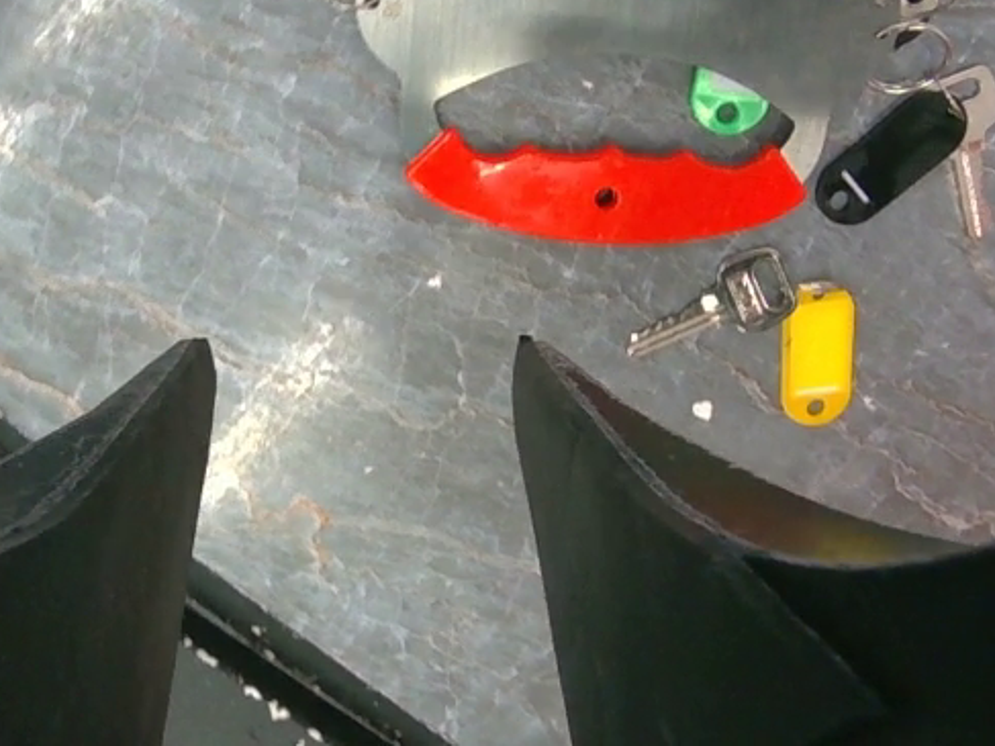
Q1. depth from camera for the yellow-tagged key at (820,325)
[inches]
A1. I'd say 10.8 inches.

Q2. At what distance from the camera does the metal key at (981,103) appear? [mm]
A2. Roughly 260 millimetres from the viewpoint.

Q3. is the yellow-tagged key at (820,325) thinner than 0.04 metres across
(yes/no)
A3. yes

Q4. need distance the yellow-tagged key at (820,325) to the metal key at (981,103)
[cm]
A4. Looks like 8.1 centimetres.

